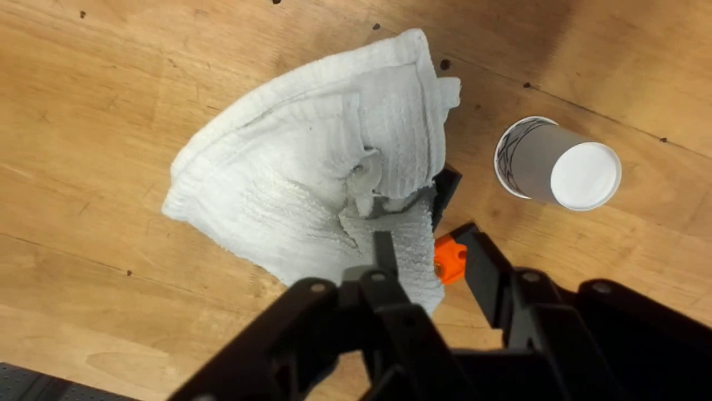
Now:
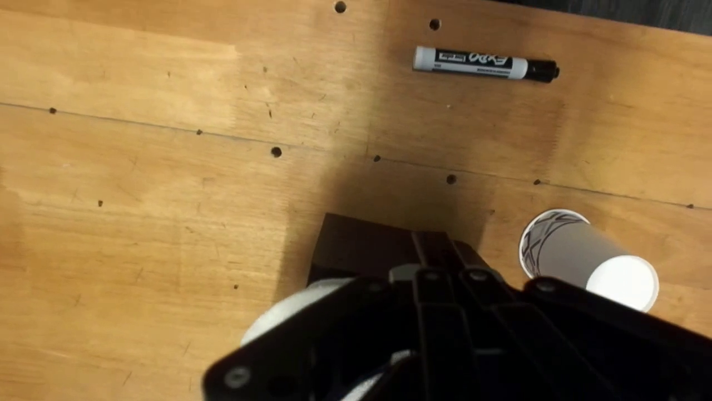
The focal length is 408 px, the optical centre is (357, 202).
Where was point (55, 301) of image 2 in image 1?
[20, 112]
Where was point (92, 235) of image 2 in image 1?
[68, 48]
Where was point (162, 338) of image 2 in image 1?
[126, 174]
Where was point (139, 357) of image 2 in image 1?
[100, 189]
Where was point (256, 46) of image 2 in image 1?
out of view
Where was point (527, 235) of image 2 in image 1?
[506, 136]
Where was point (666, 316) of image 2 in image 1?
[617, 245]
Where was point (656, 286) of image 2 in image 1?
[616, 181]
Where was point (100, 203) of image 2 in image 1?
[82, 14]
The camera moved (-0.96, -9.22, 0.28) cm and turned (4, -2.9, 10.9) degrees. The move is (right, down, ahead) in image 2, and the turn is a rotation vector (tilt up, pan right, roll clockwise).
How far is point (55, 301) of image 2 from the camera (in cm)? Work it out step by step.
Match in image 1: (20, 112)
Lens distortion: small
Without the rotation = (20, 112) rotated by (-4, 2.9, -10.9) degrees = (48, 204)
Parallax in y = 204 − 301 = -97 px
Pixels from centre = 204 − 202 = 2 px
Depth = (focal length × move down − pixels from centre × move ahead) / parallax = (408 × (-9.22) − 2 × 0.28) / (-97) = (-3761.76 − 0.56) / (-97) = -3762.32 / (-97) = 38.8 cm
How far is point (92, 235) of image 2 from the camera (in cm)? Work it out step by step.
Match in image 1: (68, 48)
Lens distortion: small
Without the rotation = (68, 48) rotated by (-4, 2.9, -10.9) degrees = (83, 136)
Parallax in y = 136 − 235 = -99 px
Pixels from centre = 136 − 202 = -66 px
Depth = (focal length × move down − pixels from centre × move ahead) / parallax = (408 × (-9.22) − (-66) × 0.28) / (-99) = (-3761.76 − (-18.48)) / (-99) = -3743.28 / (-99) = 37.8 cm
